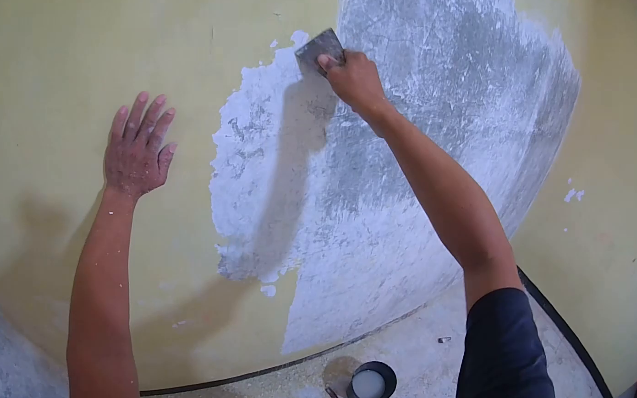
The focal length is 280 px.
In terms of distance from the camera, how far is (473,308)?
10.08 inches

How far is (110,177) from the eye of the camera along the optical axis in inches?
13.08

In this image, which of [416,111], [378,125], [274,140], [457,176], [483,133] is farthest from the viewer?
[483,133]

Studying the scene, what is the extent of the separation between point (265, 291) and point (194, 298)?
0.644 ft

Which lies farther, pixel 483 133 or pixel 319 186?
pixel 483 133

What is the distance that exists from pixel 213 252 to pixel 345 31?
49.8 centimetres

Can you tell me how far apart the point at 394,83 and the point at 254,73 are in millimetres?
283

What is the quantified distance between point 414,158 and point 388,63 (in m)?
0.243

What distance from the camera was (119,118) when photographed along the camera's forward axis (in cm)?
30.9

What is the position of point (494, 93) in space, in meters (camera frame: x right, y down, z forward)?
(0.547, -0.299, 0.689)

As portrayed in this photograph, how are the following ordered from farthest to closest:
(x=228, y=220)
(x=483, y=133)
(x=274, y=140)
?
(x=483, y=133), (x=228, y=220), (x=274, y=140)

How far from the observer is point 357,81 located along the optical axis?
33.8 cm

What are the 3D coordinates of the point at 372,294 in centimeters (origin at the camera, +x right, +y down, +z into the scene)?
(23.2, 39.5, 111.2)

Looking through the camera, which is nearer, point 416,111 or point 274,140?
point 274,140

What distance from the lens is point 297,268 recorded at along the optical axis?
734mm

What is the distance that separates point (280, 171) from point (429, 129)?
383mm

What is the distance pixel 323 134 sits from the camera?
0.500m

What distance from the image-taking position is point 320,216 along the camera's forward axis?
64.0 cm

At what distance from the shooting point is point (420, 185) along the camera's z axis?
0.342 m

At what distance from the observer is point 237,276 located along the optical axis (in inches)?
25.46

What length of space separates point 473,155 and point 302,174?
621mm

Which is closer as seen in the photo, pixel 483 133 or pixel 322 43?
pixel 322 43

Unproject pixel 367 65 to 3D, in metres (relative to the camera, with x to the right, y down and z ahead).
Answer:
(0.074, -0.183, 0.356)
